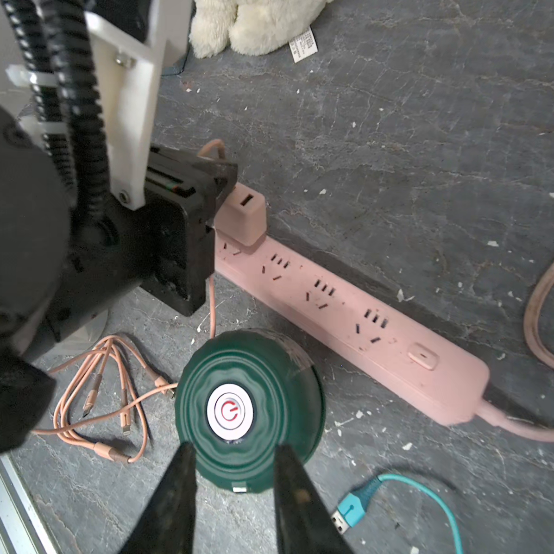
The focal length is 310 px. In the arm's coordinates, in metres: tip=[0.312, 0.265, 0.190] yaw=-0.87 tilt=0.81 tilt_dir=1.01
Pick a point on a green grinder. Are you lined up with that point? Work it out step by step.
Green grinder: at (271, 380)
Going straight down, the gripper lands at: (279, 427)
Error right in the picture ≈ -0.004 m
Error up in the picture ≈ 0.022 m
Picture right, in the arm's axes = (cos(yaw), sin(yaw)) = (cos(-0.87), sin(-0.87)) = (0.645, -0.764)
Picture up, in the arm's axes = (-sin(yaw), cos(yaw)) = (0.764, 0.645)
Move = error right × picture right + error up × picture up = -0.004 × (0.645, -0.764) + 0.022 × (0.764, 0.645) = (0.014, 0.017) m
Goal = tip + move = (0.312, 0.265) + (0.014, 0.017) = (0.326, 0.282) m
Length of the move = √(0.014² + 0.017²) = 0.022 m
Lined up (within 0.02 m)? 0.022 ≥ 0.02, so no
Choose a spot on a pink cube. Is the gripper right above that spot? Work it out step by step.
Pink cube: at (244, 212)
Going straight down, the gripper lands at: (279, 427)
Error right in the picture ≈ -0.029 m
Error up in the picture ≈ 0.132 m
Picture right, in the arm's axes = (cos(yaw), sin(yaw)) = (cos(-0.87), sin(-0.87)) = (0.645, -0.764)
Picture up, in the arm's axes = (-sin(yaw), cos(yaw)) = (0.764, 0.645)
Move = error right × picture right + error up × picture up = -0.029 × (0.645, -0.764) + 0.132 × (0.764, 0.645) = (0.082, 0.107) m
Goal = tip + move = (0.312, 0.265) + (0.082, 0.107) = (0.394, 0.372) m
Length of the move = √(0.082² + 0.107²) = 0.135 m
Lined up (within 0.02 m)? 0.135 ≥ 0.02, so no
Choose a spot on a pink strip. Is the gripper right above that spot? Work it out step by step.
Pink strip: at (363, 318)
Going straight down, the gripper lands at: (279, 427)
Error right in the picture ≈ 0.049 m
Error up in the picture ≈ 0.061 m
Picture right, in the arm's axes = (cos(yaw), sin(yaw)) = (cos(-0.87), sin(-0.87)) = (0.645, -0.764)
Picture up, in the arm's axes = (-sin(yaw), cos(yaw)) = (0.764, 0.645)
Move = error right × picture right + error up × picture up = 0.049 × (0.645, -0.764) + 0.061 × (0.764, 0.645) = (0.078, 0.002) m
Goal = tip + move = (0.312, 0.265) + (0.078, 0.002) = (0.390, 0.267) m
Length of the move = √(0.078² + 0.002²) = 0.078 m
Lined up (within 0.02 m)? 0.078 ≥ 0.02, so no
